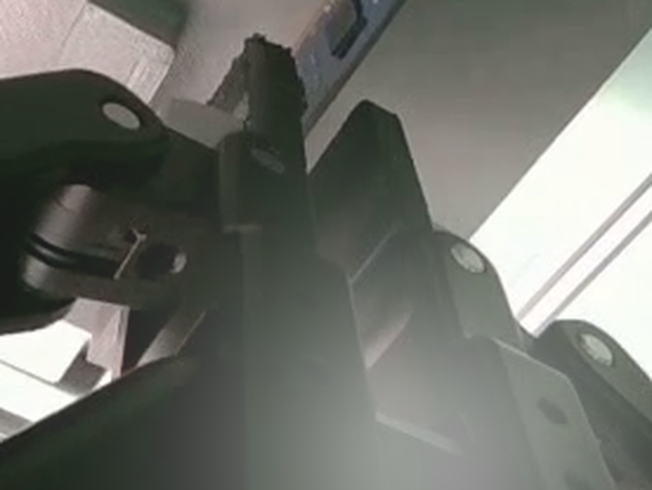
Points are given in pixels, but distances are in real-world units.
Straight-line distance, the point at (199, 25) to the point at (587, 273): 10.1 centimeters.
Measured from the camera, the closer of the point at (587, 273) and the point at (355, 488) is the point at (355, 488).
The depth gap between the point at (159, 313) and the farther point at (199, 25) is 5.0 centimeters.
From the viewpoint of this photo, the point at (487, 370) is 10.2 centimeters away.
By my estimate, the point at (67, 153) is 10.1 centimeters from the camera.
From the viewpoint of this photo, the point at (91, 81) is 11.6 centimeters away.
